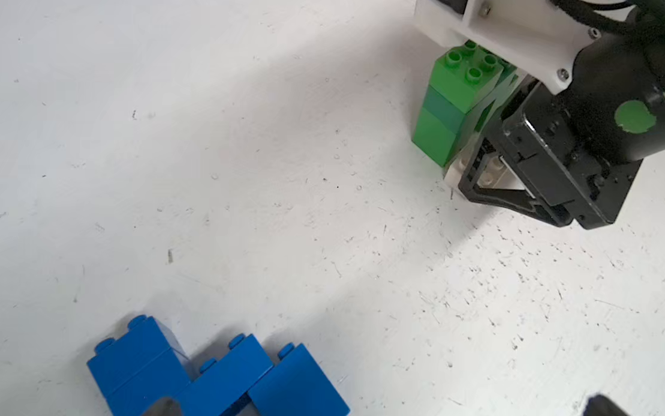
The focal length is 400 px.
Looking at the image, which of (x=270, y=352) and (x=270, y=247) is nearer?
(x=270, y=352)

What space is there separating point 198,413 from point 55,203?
0.542 ft

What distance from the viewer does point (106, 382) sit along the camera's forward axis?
20.2 cm

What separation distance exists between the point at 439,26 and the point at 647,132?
0.110 m

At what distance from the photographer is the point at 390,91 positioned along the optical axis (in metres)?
0.327

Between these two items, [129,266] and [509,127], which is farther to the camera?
[129,266]

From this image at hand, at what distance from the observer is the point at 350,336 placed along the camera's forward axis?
0.242m

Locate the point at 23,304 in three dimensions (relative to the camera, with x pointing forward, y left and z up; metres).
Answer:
(0.249, 0.168, -0.049)

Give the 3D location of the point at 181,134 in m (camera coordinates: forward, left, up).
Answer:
(0.302, 0.106, 0.050)

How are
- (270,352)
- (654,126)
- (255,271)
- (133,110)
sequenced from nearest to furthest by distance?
(654,126), (270,352), (255,271), (133,110)

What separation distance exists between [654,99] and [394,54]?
0.761 feet

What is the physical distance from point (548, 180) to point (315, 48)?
0.768 ft

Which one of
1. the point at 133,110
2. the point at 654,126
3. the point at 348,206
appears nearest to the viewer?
the point at 654,126

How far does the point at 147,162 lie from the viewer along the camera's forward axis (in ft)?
0.954

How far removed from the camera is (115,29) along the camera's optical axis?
0.347 meters

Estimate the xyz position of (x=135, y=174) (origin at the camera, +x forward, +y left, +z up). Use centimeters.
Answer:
(28.6, 12.9, 2.1)

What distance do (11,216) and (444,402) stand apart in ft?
0.913

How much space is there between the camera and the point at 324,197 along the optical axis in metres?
0.281

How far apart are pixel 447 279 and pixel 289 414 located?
0.122 meters

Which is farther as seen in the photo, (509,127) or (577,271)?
(577,271)

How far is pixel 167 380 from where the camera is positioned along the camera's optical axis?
20.1 centimetres

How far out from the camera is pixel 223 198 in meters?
0.279

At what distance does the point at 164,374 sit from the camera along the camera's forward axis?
20.3cm
